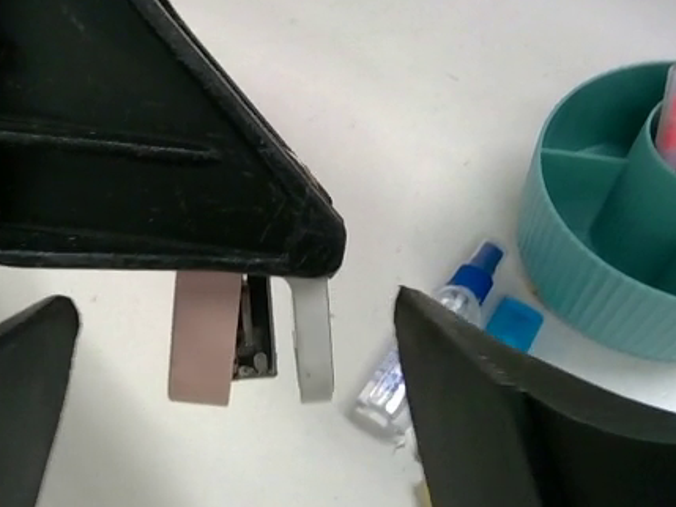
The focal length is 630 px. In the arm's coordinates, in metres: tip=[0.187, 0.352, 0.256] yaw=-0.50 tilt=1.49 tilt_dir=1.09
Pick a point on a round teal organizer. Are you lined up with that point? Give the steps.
Round teal organizer: at (640, 254)
Spot straight below the gripper: (235, 306)
Error right in the image ~ 0.178 m
Error up in the image ~ 0.103 m
Image right, in the arm's axes = (cos(yaw), sin(yaw)) = (cos(-0.50), sin(-0.50)) = (0.878, -0.479)
Image up, in the arm's axes = (-sin(yaw), cos(yaw)) = (0.479, 0.878)
Move = error right * image right + error up * image up = 0.178 * (0.878, -0.479) + 0.103 * (0.479, 0.878) = (0.206, 0.005) m
New position = tip + move = (0.187, 0.352) + (0.206, 0.005) = (0.393, 0.357) m
Length of the move = sqrt(0.206**2 + 0.005**2) = 0.206 m
Lined up (within 0.02 m)? 0.206 >= 0.02, so no
